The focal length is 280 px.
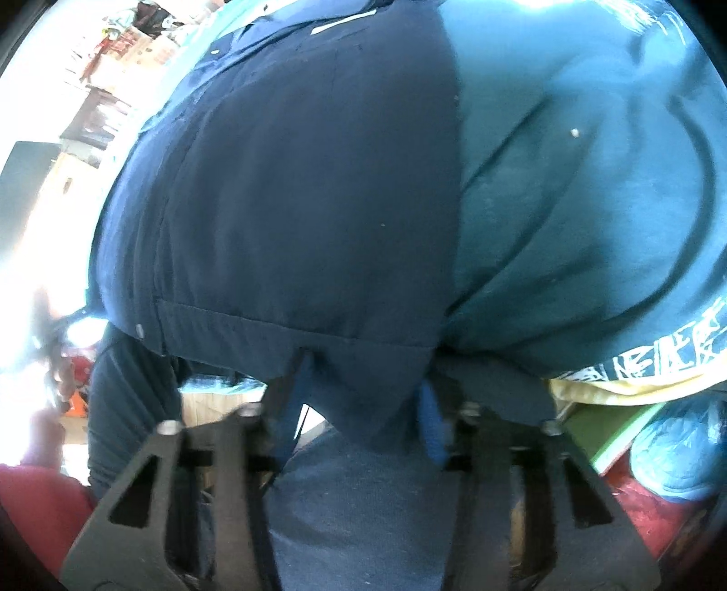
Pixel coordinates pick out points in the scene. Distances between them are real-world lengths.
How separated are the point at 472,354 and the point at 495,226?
0.180 feet

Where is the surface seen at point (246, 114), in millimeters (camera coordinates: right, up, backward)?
(-64, 99, -127)

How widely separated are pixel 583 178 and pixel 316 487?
182 mm

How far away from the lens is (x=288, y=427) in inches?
3.11

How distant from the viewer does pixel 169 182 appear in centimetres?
15.3

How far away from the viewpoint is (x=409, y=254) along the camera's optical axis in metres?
0.099

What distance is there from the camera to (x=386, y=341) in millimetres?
103

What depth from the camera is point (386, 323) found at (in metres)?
0.103

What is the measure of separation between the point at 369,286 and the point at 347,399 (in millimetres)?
51

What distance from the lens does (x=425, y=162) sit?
9.4 cm

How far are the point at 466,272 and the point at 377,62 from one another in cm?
10.6

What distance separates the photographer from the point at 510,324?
96 mm

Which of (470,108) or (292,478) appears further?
(292,478)

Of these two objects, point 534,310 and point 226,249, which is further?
point 226,249

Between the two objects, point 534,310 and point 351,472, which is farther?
point 351,472

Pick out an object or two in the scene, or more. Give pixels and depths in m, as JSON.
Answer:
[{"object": "garment", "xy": [296, 204], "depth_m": 0.112}]

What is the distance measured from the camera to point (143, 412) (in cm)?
26.8

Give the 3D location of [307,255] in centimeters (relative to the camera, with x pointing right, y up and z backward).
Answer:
(-2.1, 1.3, -11.0)
